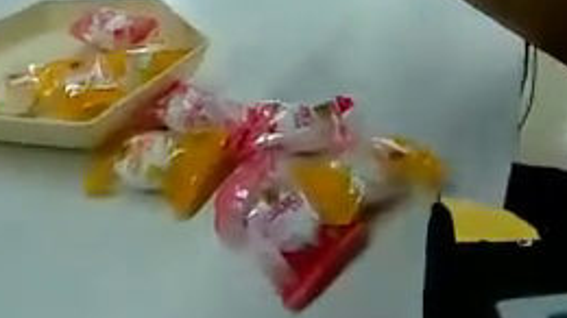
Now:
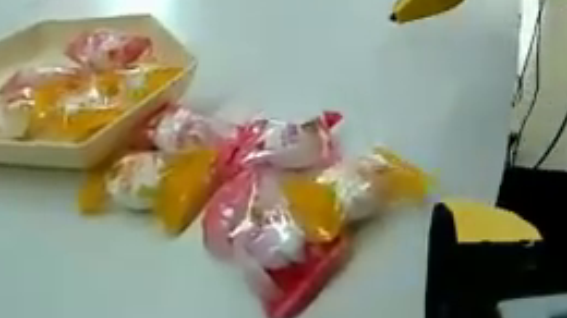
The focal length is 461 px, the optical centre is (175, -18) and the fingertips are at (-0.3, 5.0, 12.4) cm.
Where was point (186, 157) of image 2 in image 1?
[196, 138]
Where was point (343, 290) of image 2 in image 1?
[359, 275]
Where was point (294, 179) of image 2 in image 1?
[306, 162]
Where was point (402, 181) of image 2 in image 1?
[416, 167]
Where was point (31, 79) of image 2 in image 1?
[35, 57]
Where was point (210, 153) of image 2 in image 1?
[220, 135]
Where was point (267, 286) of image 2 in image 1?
[282, 269]
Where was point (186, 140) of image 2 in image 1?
[196, 121]
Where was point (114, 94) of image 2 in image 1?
[120, 74]
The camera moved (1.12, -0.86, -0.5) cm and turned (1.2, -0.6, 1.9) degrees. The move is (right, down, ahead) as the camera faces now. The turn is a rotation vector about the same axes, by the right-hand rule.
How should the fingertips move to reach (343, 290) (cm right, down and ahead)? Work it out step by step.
In image 1: (359, 275)
Lens distortion: too large to triangulate
Depth ≈ 16.0 cm
Right of the camera ≈ 7.4 cm
Down from the camera ≈ 13.7 cm
Offset = (right, down, depth) - fingertips = (7.4, 13.7, 16.0) - (-0.3, 5.0, 12.4) = (7.7, 8.7, 3.6) cm
Is that point where the fingertips would close? no
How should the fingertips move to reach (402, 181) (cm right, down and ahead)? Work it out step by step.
In image 1: (416, 167)
Lens distortion: too large to triangulate
Depth ≈ 19.7 cm
Right of the camera ≈ 11.5 cm
Down from the camera ≈ 10.1 cm
Offset = (right, down, depth) - fingertips = (11.5, 10.1, 19.7) - (-0.3, 5.0, 12.4) = (11.8, 5.1, 7.3) cm
Is that point where the fingertips would close? no
